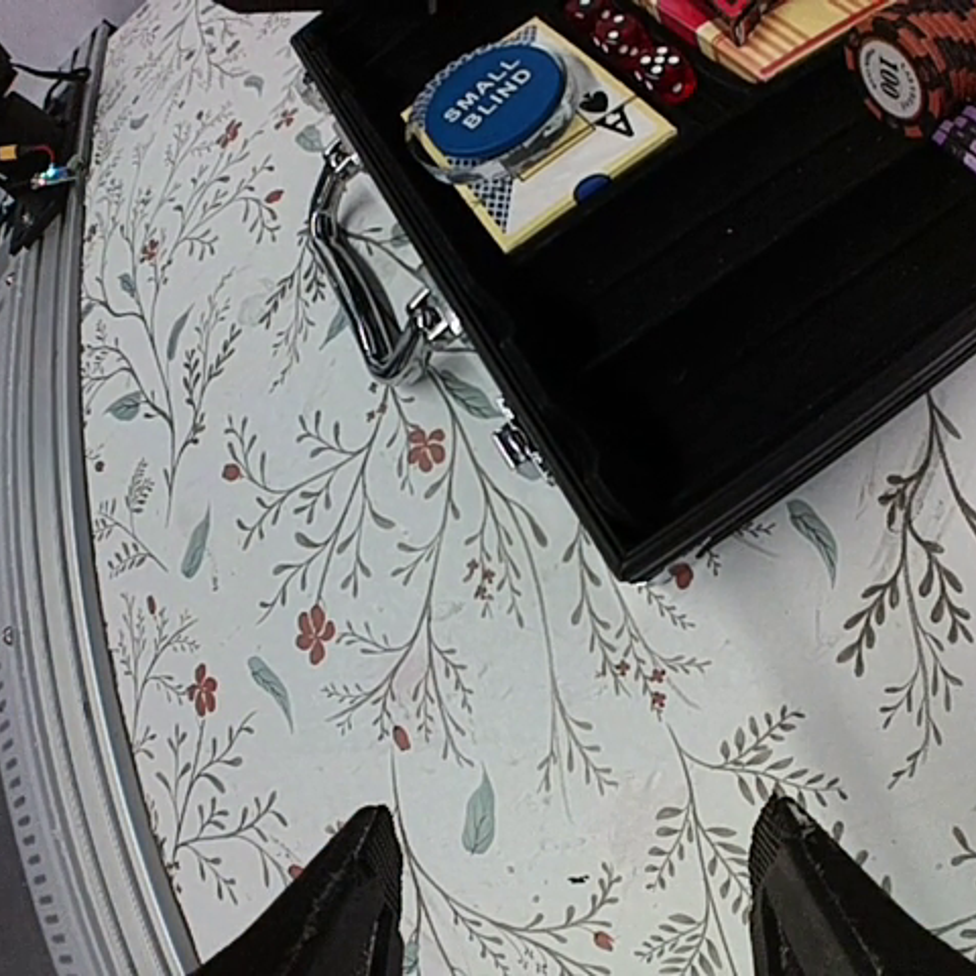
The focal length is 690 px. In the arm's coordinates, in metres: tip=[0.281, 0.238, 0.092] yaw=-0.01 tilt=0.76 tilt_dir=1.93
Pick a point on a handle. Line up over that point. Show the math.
Handle: at (407, 360)
Spot straight below the gripper: (681, 758)
Error right in the image ≈ -0.075 m
Error up in the image ≈ 0.118 m
Image right, in the arm's axes = (cos(yaw), sin(yaw)) = (cos(-0.01), sin(-0.01)) = (1.000, -0.010)
Image up, in the arm's axes = (-sin(yaw), cos(yaw)) = (0.010, 1.000)
Move = error right × image right + error up × image up = -0.075 × (1.000, -0.010) + 0.118 × (0.010, 1.000) = (-0.074, 0.119) m
New position = tip + move = (0.281, 0.238) + (-0.074, 0.119) = (0.207, 0.357) m
Distance to move = √((-0.074)² + 0.119²) = 0.140 m
Already lined up (within 0.02 m)? 0.140 ≥ 0.02, so no
